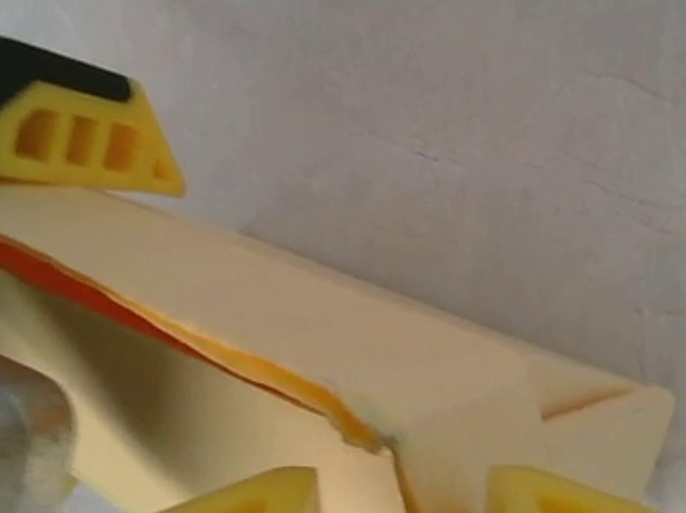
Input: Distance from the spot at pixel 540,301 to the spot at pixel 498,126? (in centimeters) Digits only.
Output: 5.6
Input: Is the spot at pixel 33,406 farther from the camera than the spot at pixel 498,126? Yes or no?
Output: no
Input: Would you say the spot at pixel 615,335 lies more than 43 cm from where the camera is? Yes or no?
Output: no
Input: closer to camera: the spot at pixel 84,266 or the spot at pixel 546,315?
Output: spot at pixel 84,266
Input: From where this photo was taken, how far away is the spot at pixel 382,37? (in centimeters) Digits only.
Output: 26.6
